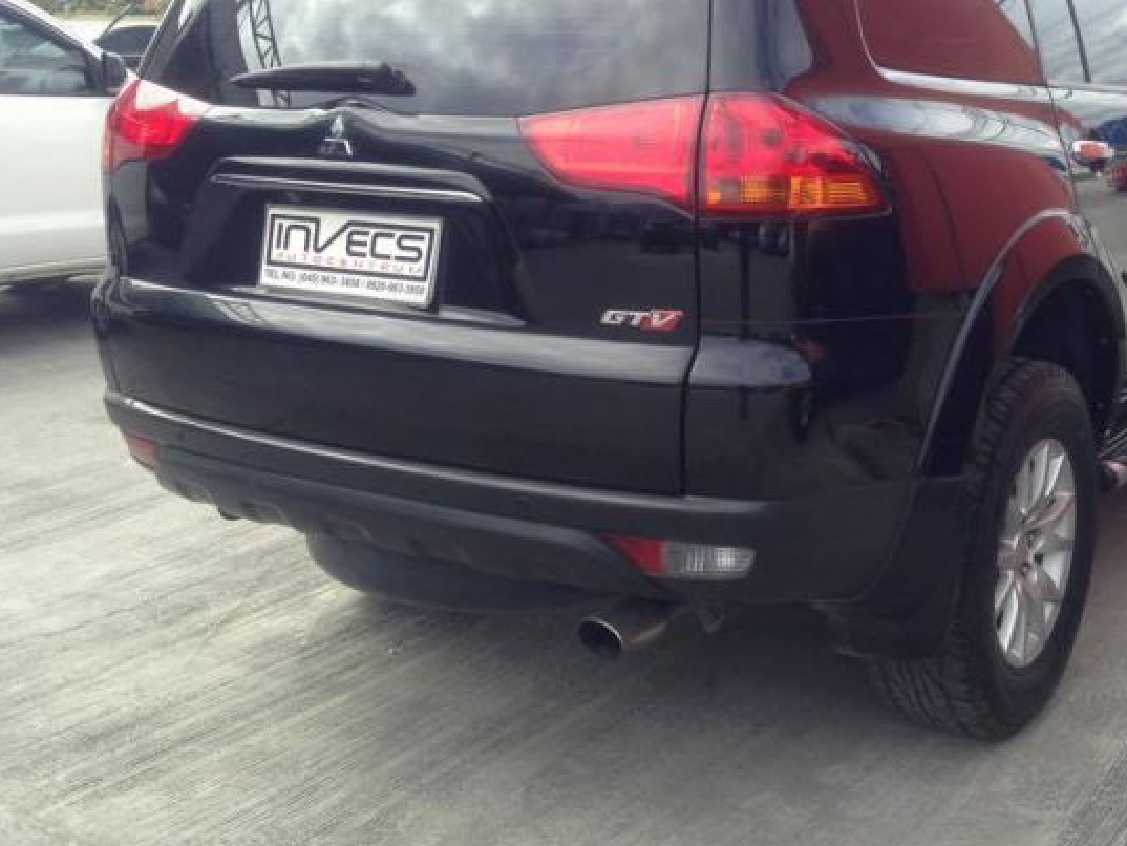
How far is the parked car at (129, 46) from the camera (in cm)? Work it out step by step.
Endpoints: (151, 22), (128, 68)
Real size ≈ 27.8 cm
Size in the image = sqrt((151 - 128)^2 + (68 - 22)^2) = 51 px
Focal length ≈ 1560 px
Distance = focal length * real size / size in the image = 1560 * 27.8 / 51 = 850.4 cm
